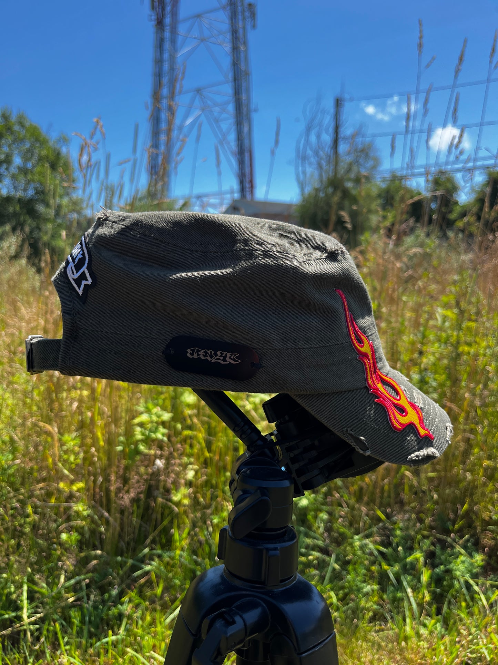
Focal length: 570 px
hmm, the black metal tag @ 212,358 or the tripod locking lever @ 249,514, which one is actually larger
The black metal tag, I'd say.
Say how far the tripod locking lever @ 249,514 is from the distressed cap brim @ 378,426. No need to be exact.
They're about 10 centimetres apart.
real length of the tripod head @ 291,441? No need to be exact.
It's about 13 centimetres long.
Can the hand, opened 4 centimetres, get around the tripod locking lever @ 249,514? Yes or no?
Yes.
